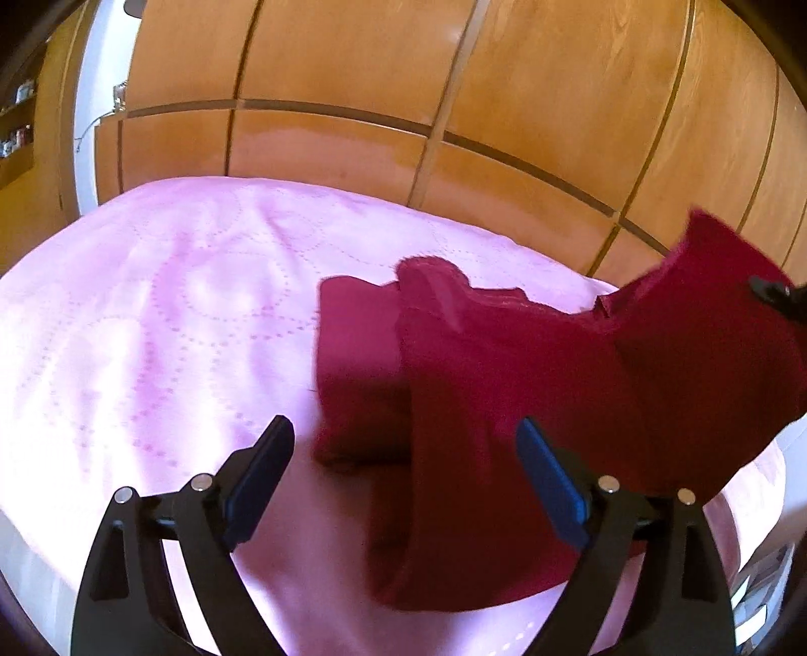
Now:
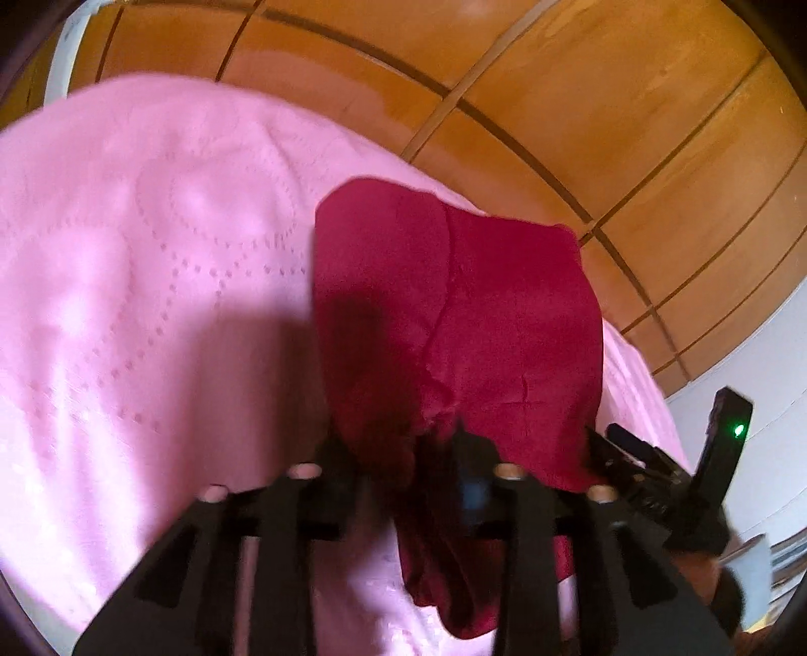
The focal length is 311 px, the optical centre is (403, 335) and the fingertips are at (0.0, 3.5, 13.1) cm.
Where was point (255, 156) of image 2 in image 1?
[253, 240]
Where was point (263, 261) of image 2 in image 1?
[251, 330]
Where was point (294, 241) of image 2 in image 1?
[284, 308]
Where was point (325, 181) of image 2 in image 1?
[321, 247]
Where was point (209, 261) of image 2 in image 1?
[210, 336]
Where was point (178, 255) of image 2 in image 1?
[186, 334]
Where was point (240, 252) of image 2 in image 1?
[234, 326]
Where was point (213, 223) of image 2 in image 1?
[214, 306]
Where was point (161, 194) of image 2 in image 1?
[173, 288]
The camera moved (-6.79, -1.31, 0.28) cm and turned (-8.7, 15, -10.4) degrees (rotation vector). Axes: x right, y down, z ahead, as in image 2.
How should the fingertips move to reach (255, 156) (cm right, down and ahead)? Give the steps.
Same point in image 1: (253, 240)
Lens distortion: too large to triangulate
Depth by eye ≈ 20.8 cm
Right of the camera ≈ -12.4 cm
Down from the camera ≈ -15.1 cm
From the fingertips = (right, down, depth) - fingertips = (-12.4, -15.1, 20.8) - (0.0, 3.5, 13.1) = (-12.4, -18.6, 7.7) cm
Would closing now pinch that exact spot? no
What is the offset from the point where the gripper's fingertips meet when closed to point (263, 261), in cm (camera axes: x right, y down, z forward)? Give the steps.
Same point in image 1: (251, 330)
Lens distortion: small
Corrected for the turn = (251, 330) rotated by (8.7, -15, 10.4) degrees = (136, 235)
Parallax in x = 136 - 263 = -127 px
Pixels from centre = 136 - 403 = -267 px
Depth = (focal length × move right - pixels from centre × move ahead) / parallax = (311 × (-6.79) - (-267) × 0.28) / (-127) = (-2111.69 - (-74.76)) / (-127) = -2036.93 / (-127) = 16.0 cm
Right of the camera ≈ -8.0 cm
Down from the camera ≈ -4.2 cm
From the fingertips = (right, down, depth) - fingertips = (-8.0, -4.2, 16.0) - (0.0, 3.5, 13.1) = (-8.0, -7.7, 2.9) cm
Would closing now pinch that exact spot? no
